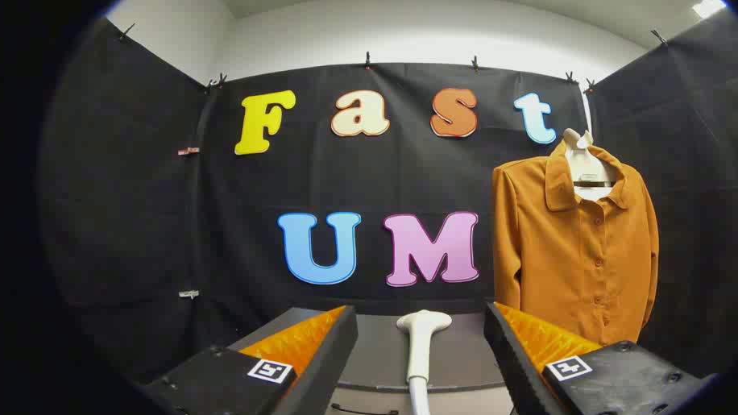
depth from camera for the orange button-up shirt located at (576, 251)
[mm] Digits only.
365

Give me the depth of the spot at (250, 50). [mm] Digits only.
1146

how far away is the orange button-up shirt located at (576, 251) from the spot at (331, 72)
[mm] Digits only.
1170

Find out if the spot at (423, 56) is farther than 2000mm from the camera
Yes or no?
No

